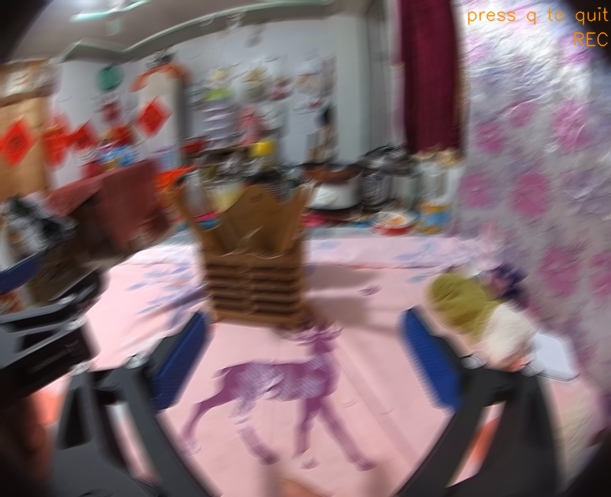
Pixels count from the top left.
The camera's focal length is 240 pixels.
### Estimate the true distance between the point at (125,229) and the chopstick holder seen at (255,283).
~179.8 cm

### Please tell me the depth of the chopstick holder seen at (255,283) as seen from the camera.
~31.1 cm

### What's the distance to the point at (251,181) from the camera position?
~36.1 cm

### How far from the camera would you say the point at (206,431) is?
~16.3 cm

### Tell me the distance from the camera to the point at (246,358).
~26.8 cm

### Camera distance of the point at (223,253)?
~32.1 cm

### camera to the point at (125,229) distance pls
~146.9 cm

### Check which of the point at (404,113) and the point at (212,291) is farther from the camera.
the point at (404,113)

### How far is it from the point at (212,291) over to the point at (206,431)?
~20.3 cm

